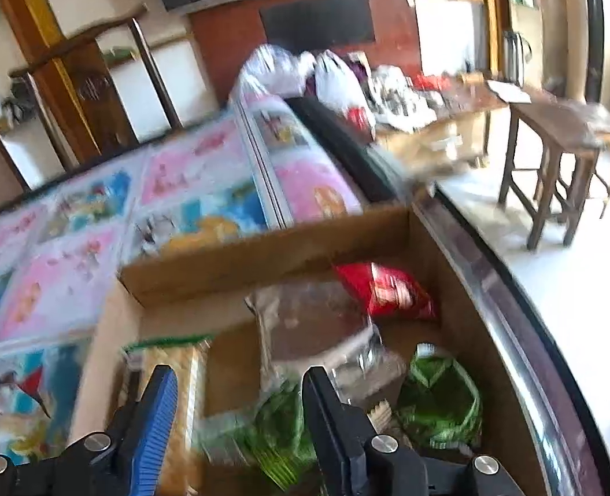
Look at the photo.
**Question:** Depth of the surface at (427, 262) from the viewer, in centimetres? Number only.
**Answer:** 20.8

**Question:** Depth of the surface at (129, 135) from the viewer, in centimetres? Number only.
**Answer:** 93.6

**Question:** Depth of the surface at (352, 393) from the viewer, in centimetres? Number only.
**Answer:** 15.1

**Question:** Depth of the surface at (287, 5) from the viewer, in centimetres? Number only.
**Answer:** 126.6

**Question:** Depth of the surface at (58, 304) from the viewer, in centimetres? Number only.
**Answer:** 26.1

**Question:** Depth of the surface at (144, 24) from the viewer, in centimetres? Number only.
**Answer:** 113.9

